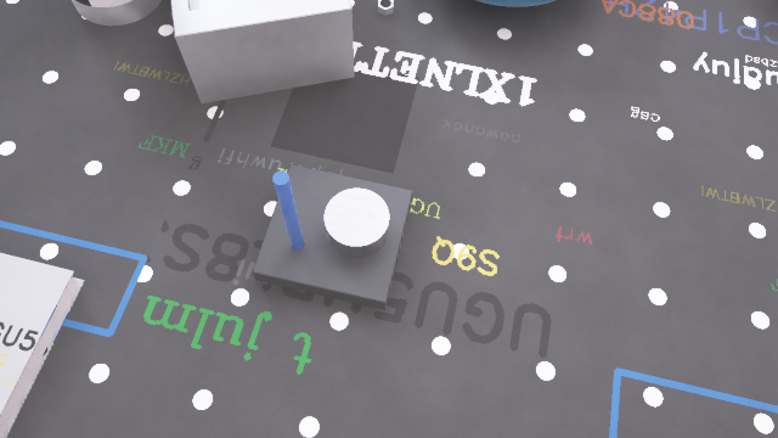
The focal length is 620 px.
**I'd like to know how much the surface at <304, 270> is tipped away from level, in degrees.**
0 deg

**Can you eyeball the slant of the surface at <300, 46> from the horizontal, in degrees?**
90 deg

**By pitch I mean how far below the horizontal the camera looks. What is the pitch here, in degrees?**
64 deg

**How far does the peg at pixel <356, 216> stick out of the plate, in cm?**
1.4 cm

